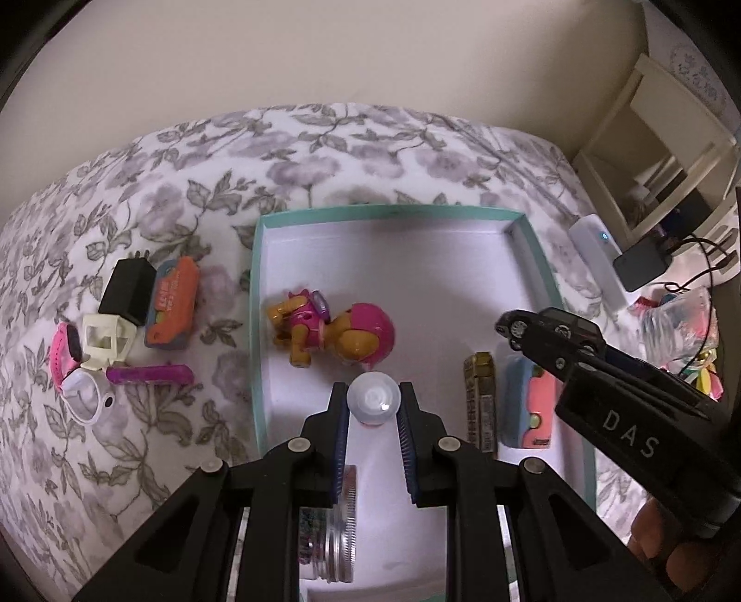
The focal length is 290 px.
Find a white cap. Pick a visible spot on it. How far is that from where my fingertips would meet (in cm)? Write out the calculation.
Where the fingertips would meet: at (368, 392), depth ≈ 13.1 cm
White cap: at (374, 398), depth ≈ 9.9 cm
Ahead = object depth − fingertip depth = 9.9 − 13.1 = -3.2 cm
Right of the fingertips ≈ 0.2 cm
Down from the fingertips ≈ -0.6 cm
Total distance = √(ahead² + right² + down²) = √((-3.2)² + 0.2² + (-0.6)²) = 3.3 cm
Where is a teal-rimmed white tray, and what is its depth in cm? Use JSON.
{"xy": [260, 297], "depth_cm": 18.0}
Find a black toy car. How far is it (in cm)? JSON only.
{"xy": [551, 331], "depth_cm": 12.4}
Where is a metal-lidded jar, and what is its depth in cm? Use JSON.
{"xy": [331, 542], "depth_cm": 9.3}
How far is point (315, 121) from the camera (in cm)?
28.5
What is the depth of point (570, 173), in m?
0.324
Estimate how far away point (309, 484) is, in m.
0.068
